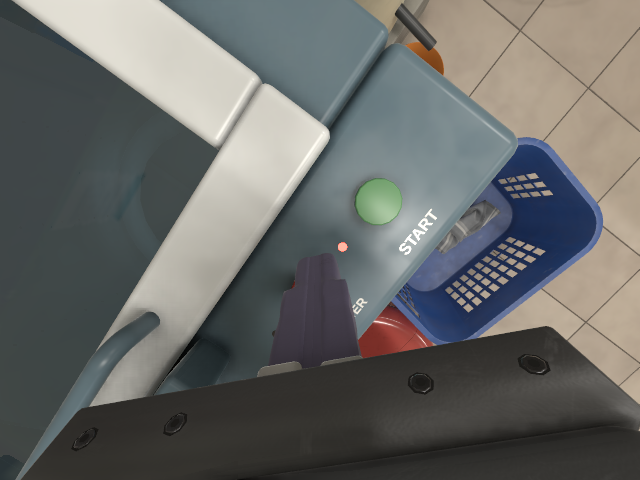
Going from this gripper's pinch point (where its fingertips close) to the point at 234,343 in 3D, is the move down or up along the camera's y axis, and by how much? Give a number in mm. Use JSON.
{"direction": "down", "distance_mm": 54}

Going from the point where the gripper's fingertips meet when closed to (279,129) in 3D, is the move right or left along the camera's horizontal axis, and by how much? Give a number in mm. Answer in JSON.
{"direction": "left", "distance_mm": 21}

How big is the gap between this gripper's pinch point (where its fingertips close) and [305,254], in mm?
30

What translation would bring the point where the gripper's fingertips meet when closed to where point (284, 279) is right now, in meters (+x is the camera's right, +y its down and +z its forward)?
(-0.023, 0.009, 0.031)

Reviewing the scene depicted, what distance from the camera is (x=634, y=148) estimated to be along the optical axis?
0.965 meters

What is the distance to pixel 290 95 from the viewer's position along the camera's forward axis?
0.162 meters

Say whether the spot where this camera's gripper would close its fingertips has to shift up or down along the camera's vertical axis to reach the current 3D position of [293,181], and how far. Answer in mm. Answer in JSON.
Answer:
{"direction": "up", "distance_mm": 49}

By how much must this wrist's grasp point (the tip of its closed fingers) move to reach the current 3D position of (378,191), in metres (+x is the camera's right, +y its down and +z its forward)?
(0.034, -0.045, 0.012)

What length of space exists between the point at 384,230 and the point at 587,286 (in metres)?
1.326

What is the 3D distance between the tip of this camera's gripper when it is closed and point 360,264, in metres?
0.037

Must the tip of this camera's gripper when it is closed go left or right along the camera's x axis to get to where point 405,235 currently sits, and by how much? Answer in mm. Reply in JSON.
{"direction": "right", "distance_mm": 53}

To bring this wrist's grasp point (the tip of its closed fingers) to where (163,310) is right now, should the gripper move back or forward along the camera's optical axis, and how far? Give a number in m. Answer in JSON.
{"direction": "forward", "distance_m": 0.020}

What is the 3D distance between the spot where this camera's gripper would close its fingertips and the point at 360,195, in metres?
0.051

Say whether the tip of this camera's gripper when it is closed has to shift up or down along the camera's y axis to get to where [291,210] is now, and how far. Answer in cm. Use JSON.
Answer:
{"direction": "up", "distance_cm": 3.5}

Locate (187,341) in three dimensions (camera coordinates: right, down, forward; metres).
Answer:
(-0.084, 0.065, 0.179)

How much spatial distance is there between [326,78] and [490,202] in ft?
3.456

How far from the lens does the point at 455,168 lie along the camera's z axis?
165 mm

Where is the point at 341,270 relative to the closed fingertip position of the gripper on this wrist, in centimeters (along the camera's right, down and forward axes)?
(1.4, 0.3, 2.8)

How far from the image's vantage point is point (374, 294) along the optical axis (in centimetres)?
18.2

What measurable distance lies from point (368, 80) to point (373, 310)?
0.458ft
